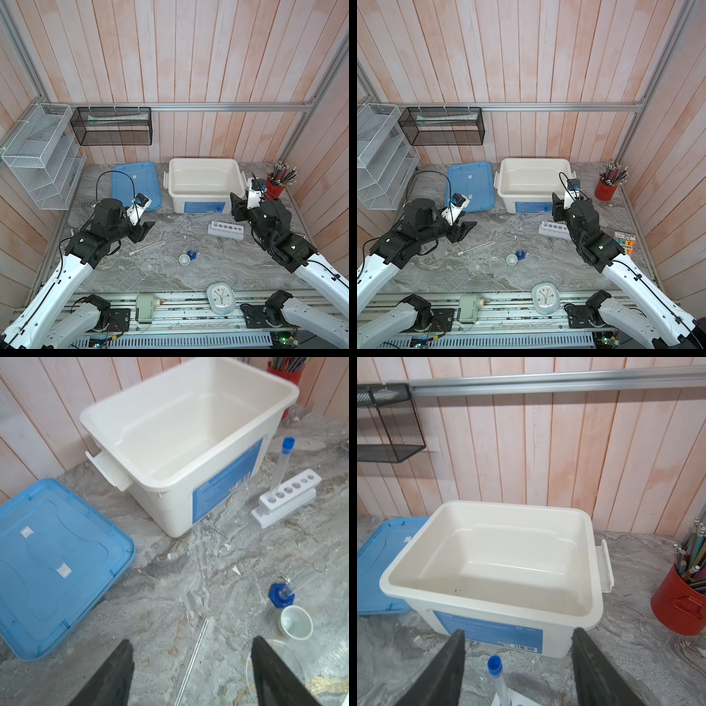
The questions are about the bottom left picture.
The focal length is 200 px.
jaw tip to the white six-hole rack @ column 288, row 496 distance	37cm
